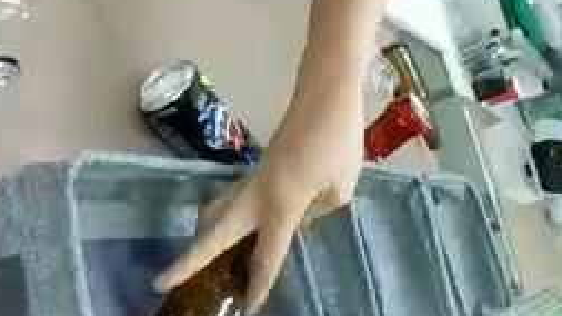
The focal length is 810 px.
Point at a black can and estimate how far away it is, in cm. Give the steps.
Pixel: (183, 105)
Edges: (168, 146), (222, 103)
Apparent size = sqrt((222 - 168)**2 + (146 - 103)**2) = 69 px
True size ~ 5.8 cm
Depth = focal length * true size / apparent size = 810 * 5.8 / 69 = 68.1 cm
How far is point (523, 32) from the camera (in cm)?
230.1
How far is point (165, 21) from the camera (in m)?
0.75
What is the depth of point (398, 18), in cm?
154.9
